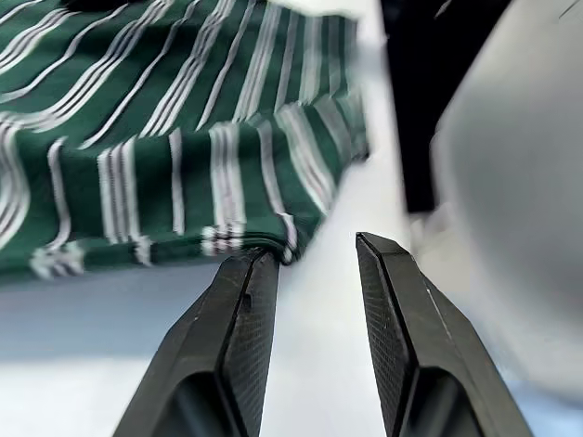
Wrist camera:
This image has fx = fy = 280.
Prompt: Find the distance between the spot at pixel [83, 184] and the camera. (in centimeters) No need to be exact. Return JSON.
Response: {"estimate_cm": 13}

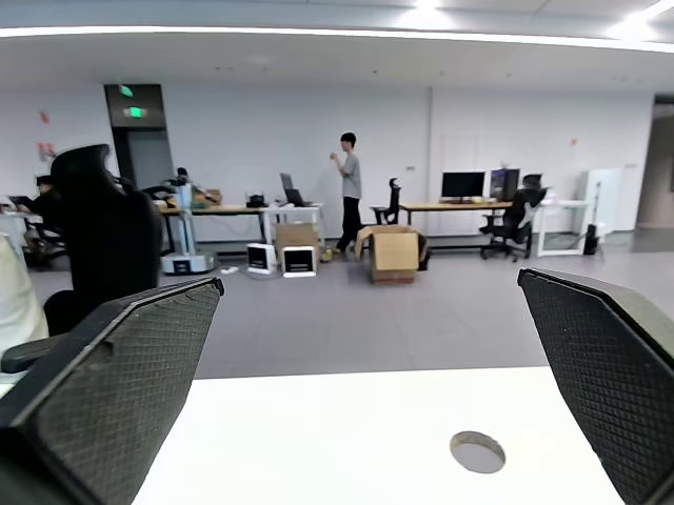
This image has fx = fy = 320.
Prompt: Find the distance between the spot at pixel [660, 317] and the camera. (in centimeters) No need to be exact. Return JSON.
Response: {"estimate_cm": 6}

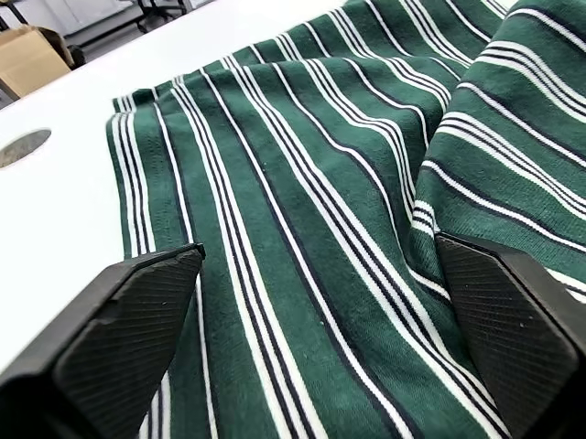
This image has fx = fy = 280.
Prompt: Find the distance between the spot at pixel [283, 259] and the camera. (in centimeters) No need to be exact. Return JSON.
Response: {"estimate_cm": 11}

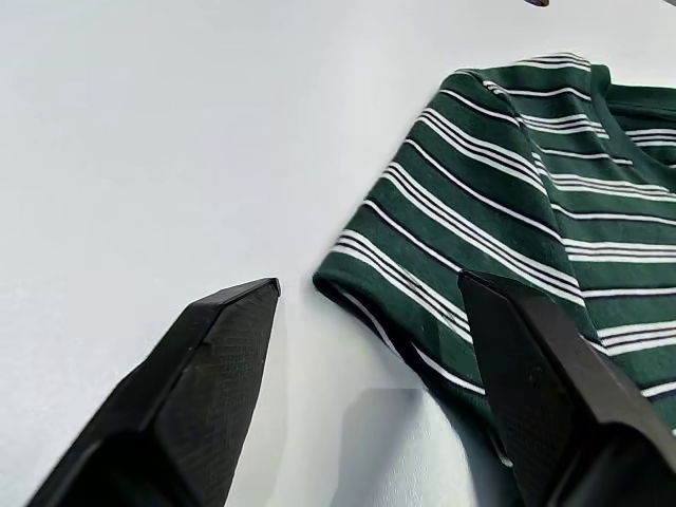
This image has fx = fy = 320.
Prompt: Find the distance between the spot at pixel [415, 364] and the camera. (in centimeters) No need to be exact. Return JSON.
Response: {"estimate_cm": 12}

